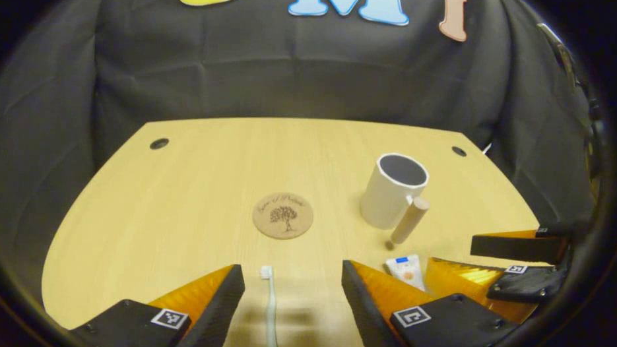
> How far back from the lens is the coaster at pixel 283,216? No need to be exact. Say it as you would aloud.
fourteen inches
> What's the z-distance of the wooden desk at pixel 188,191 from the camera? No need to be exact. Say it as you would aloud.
fifteen inches
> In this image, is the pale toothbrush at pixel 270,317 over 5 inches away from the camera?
yes
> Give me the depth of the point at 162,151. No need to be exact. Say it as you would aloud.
eighteen inches
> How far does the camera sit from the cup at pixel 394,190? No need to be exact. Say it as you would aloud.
eleven inches
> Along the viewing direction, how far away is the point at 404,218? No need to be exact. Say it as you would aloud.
ten inches
